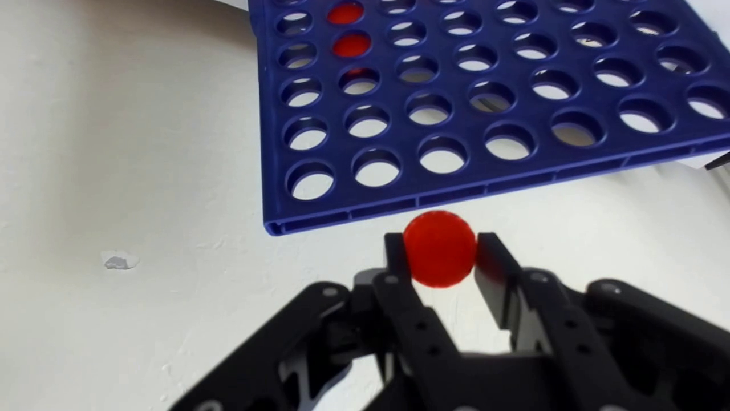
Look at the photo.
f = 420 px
Of the point at (467, 78) and the red token @ (438, 249), which is a longer way from the camera?
1. the red token @ (438, 249)
2. the point at (467, 78)
2.
How far off is the point at (602, 217) from the point at (41, 150)?
1. 433mm
2. 1147mm
3. 704mm
4. 266mm
3.
Is the point at (41, 150) or is the point at (524, 131) the farther one from the camera?
1. the point at (41, 150)
2. the point at (524, 131)
1.
How far away from the viewer does the point at (602, 217) sit?
1. 275mm
2. 663mm
3. 427mm
2.
